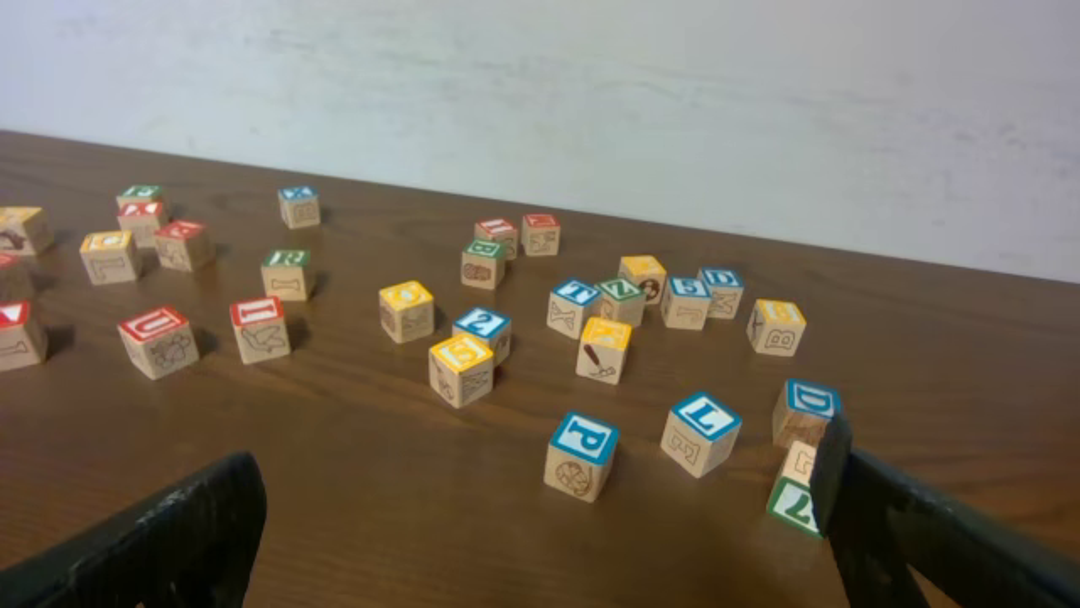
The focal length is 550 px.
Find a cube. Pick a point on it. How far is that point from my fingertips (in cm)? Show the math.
Where the fingertips would meet: at (533, 503), depth: about 9.5 cm
Cube: at (586, 438), depth: about 29.0 cm
Forward = object depth - fingertip depth = 29.0 - 9.5 = 19.5 cm
Right of the fingertips: about 2.8 cm
Down from the fingertips: about 3.7 cm
Distance = sqrt(forward^2 + right^2 + down^2) = sqrt(19.5^2 + 2.8^2 + 3.7^2) = 20.0 cm
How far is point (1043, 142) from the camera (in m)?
0.513
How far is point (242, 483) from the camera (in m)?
0.086
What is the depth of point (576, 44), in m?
0.536
